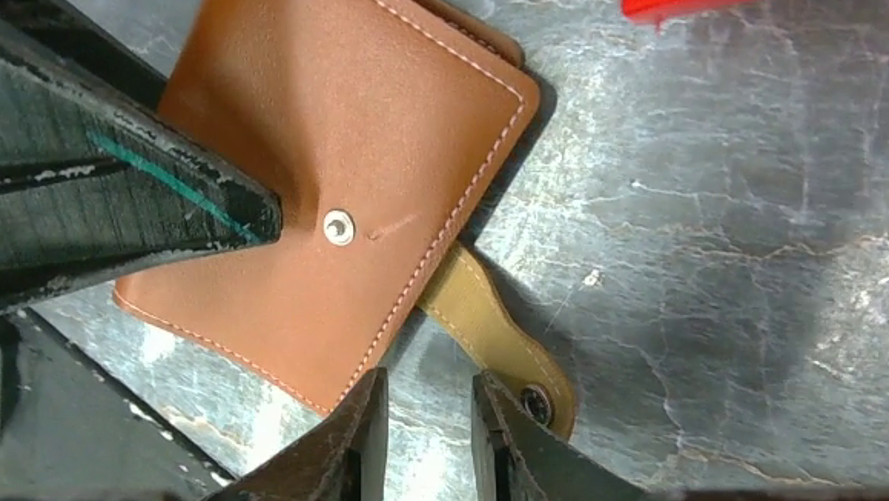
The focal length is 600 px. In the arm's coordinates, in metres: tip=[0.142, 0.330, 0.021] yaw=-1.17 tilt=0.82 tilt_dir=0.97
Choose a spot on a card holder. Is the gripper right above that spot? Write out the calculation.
Card holder: at (372, 103)
Spot straight below the gripper: (447, 373)
Offset right in the image ~ -0.010 m
Offset up in the image ~ 0.066 m
Image right, in the arm's axes = (cos(yaw), sin(yaw)) = (cos(-1.17), sin(-1.17)) = (0.390, -0.921)
Image up, in the arm's axes = (-sin(yaw), cos(yaw)) = (0.921, 0.390)
Move = offset right * image right + offset up * image up = -0.010 * (0.390, -0.921) + 0.066 * (0.921, 0.390) = (0.057, 0.035) m
Target = tip + move = (0.142, 0.330) + (0.057, 0.035) = (0.199, 0.365) m
Length of the move = sqrt(0.057**2 + 0.035**2) = 0.067 m
Lined up (within 0.02 m)? 0.067 >= 0.02, so no
